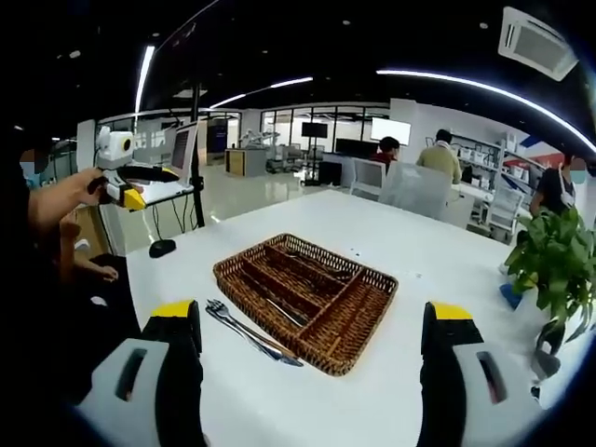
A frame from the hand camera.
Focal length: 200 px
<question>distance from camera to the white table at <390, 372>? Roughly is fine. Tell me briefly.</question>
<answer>Somewhere near 233 mm.</answer>
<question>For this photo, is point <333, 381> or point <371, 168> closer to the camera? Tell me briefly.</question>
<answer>The nearer one is point <333, 381>.</answer>
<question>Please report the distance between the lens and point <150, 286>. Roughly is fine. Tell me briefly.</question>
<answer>Its depth is about 356 mm.</answer>
